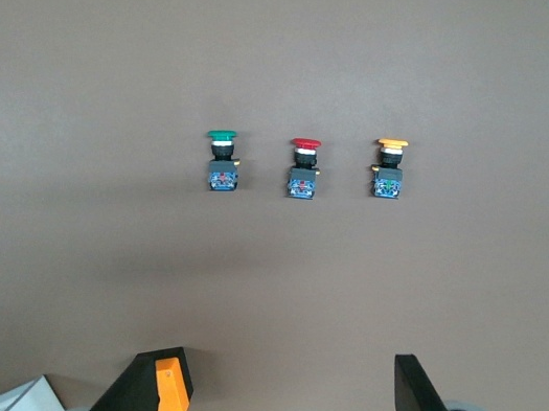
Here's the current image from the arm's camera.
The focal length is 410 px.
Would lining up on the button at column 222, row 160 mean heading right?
no
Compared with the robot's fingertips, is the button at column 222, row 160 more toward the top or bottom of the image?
top
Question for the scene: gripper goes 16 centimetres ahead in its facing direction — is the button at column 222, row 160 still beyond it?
yes
